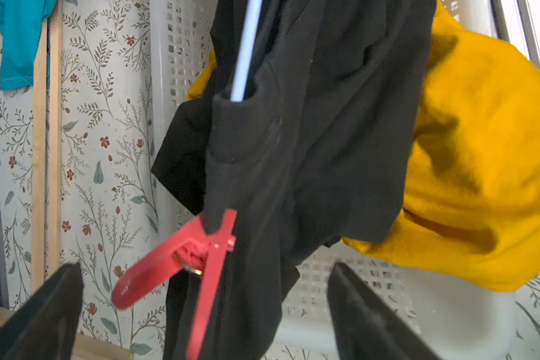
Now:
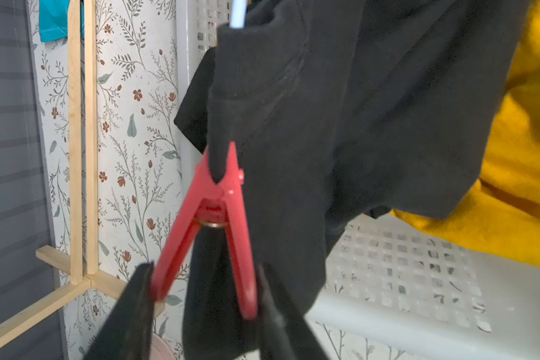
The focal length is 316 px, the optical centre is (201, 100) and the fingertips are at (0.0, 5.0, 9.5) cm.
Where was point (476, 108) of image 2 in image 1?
[396, 152]
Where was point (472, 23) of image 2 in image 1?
[389, 89]
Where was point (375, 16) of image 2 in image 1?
[318, 76]
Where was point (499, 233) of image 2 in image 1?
[418, 250]
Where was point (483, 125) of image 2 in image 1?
[402, 165]
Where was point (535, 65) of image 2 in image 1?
[430, 120]
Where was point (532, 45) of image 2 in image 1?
[427, 106]
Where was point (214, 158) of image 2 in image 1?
[210, 216]
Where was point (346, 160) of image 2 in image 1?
[304, 200]
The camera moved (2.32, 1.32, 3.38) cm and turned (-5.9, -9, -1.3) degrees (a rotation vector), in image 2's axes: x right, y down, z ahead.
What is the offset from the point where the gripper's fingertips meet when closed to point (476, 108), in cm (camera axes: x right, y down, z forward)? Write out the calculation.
Same point in image 1: (396, 152)
Lens distortion: small, but non-square pixels can throw off triangulation
Estimated depth ~ 17.6 cm
Right of the camera = (x - centre x) * depth / focal length = (476 - 201) * 17.6 / 316 = 15.3 cm
Down from the camera = (y - centre y) * depth / focal length = (108 - 100) * 17.6 / 316 = 0.4 cm
Offset = (right, down, depth) - fingertips = (15.3, 0.4, 17.6) - (0.0, 5.0, 9.5) = (15.3, -4.6, 8.1) cm
Would closing now pinch that exact spot? no
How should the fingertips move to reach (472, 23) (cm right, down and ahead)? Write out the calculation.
Same point in image 1: (389, 89)
Lens distortion: small, but non-square pixels can throw off triangulation
Estimated depth ~ 17.0 cm
Right of the camera ~ 14.6 cm
Down from the camera ~ -3.9 cm
Offset = (right, down, depth) - fingertips = (14.6, -3.9, 17.0) - (0.0, 5.0, 9.5) = (14.6, -8.9, 7.5) cm
Would closing now pinch that exact spot? no
